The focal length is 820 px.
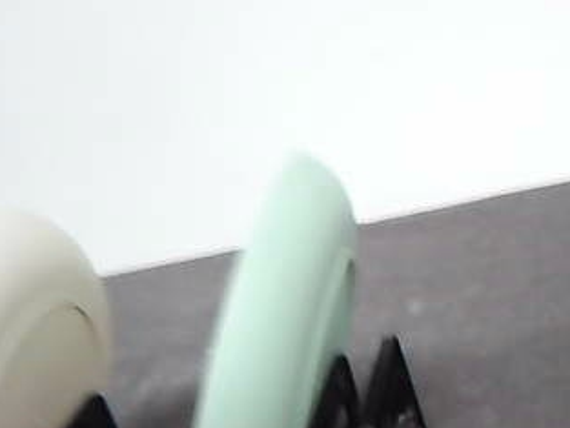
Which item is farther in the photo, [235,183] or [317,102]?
[235,183]

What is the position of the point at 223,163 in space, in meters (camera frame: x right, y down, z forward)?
(-0.059, -0.049, 0.815)

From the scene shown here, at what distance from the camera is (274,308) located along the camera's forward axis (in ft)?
0.948

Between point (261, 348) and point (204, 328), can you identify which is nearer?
point (261, 348)

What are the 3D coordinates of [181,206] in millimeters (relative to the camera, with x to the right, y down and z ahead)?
(-103, -7, 845)

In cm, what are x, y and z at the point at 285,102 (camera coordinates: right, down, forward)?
(0.1, -10.3, 77.4)

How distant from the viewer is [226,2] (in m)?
0.752

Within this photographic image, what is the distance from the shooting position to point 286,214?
1.011ft

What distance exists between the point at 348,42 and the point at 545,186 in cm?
21.9

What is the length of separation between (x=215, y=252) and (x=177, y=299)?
0.339 feet

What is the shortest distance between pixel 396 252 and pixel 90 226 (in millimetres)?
346

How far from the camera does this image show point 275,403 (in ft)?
0.942

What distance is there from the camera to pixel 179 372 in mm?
628

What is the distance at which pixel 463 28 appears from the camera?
27.76 inches

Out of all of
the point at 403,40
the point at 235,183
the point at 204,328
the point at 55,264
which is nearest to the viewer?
the point at 55,264

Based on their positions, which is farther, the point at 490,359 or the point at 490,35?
the point at 490,35

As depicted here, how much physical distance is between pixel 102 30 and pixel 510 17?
0.369m

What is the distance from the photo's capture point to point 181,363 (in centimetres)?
64.0

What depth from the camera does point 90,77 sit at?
2.671ft

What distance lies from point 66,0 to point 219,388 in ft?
1.952

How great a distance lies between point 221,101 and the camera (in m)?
0.789

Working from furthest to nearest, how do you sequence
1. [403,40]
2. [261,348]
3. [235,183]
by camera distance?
[235,183] > [403,40] > [261,348]

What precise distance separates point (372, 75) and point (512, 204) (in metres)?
0.171
